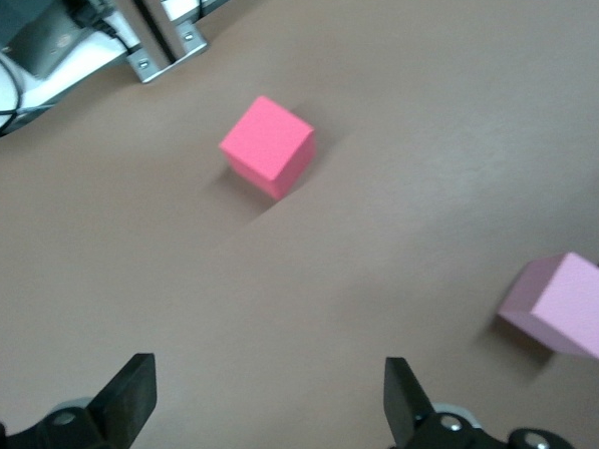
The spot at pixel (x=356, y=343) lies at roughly 35.9 centimetres from the camera.
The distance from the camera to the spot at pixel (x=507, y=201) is 37.9 centimetres.
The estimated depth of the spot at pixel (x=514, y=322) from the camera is 34.9 centimetres.
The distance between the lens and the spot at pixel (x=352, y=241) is 38.0 centimetres.
